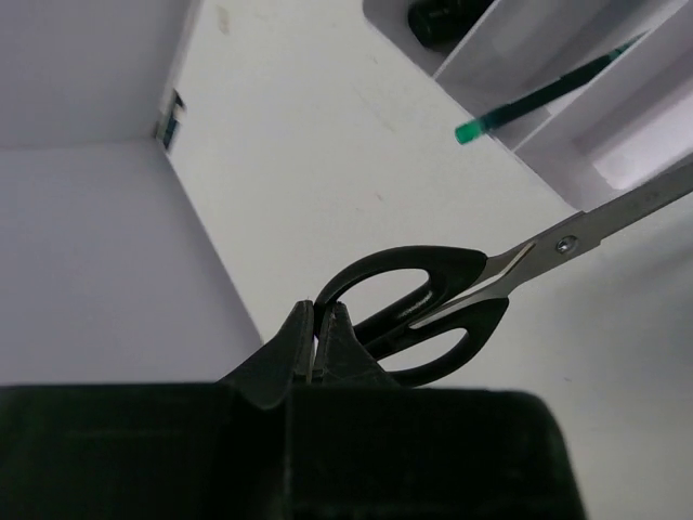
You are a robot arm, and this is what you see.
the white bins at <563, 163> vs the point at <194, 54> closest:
the white bins at <563, 163>
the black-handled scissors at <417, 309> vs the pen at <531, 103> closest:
the black-handled scissors
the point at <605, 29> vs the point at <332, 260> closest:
the point at <605, 29>
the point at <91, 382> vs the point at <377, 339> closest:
the point at <377, 339>
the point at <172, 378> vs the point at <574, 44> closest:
the point at <574, 44>
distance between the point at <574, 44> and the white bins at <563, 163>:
7.9 cm
